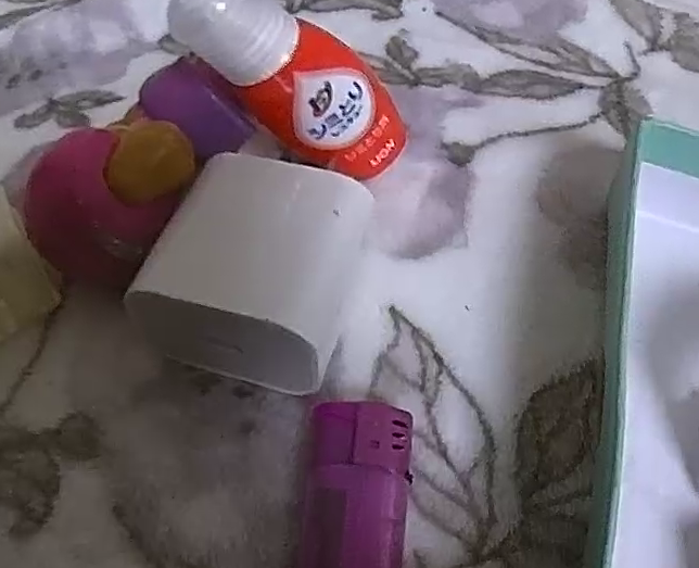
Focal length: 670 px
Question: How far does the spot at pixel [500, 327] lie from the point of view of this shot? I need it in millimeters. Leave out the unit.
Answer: 153

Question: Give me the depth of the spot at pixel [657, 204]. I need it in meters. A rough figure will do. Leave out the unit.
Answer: 0.17

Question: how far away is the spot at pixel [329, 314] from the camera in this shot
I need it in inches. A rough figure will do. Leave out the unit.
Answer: 5

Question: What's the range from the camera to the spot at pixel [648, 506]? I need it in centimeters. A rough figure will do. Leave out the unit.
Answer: 13

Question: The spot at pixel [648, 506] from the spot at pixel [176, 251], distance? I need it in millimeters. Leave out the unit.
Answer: 112

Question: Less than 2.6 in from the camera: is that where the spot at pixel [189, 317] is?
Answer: Nope

